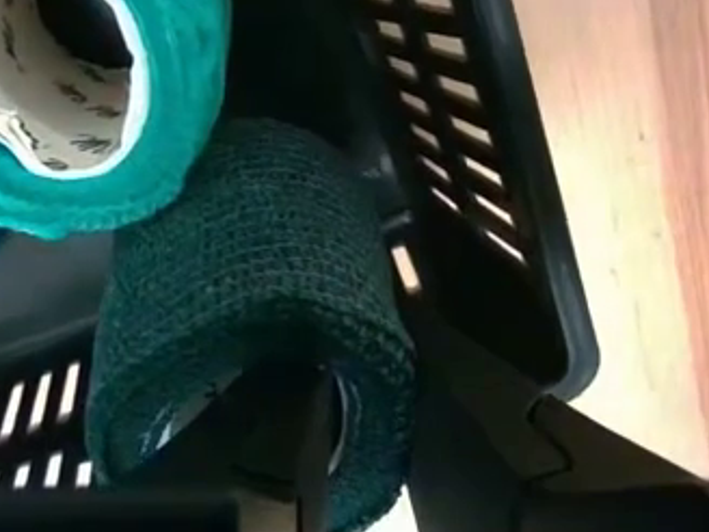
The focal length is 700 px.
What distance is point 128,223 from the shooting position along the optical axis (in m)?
0.11

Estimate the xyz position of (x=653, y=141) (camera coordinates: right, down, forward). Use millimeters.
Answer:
(69, -29, 165)

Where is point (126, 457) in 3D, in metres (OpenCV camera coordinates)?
(-0.028, 0.024, 0.086)

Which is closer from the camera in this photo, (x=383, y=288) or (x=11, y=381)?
(x=383, y=288)

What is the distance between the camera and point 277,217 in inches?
3.72

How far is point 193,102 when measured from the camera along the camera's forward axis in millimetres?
106

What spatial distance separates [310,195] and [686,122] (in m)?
0.10

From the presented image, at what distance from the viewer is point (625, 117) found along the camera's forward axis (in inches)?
6.35

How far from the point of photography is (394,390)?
86 mm

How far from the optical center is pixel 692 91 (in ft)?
0.52

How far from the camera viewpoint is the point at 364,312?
8.3 cm

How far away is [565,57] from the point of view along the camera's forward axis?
15.4 centimetres

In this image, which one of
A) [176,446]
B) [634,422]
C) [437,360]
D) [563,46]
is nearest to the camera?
[176,446]

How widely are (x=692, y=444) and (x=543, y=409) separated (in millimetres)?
162

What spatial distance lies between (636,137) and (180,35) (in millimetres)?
110

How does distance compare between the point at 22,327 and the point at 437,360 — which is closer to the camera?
the point at 437,360

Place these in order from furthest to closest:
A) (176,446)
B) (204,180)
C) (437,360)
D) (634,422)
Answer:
(634,422) > (204,180) > (437,360) > (176,446)

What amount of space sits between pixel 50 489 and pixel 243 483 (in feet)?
0.08

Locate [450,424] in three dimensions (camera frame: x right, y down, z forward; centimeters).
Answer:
(1.0, 1.7, 7.8)

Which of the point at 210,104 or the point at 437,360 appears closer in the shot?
the point at 437,360

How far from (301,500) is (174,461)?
12 mm

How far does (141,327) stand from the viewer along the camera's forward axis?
0.276 feet

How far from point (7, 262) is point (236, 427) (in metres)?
0.12
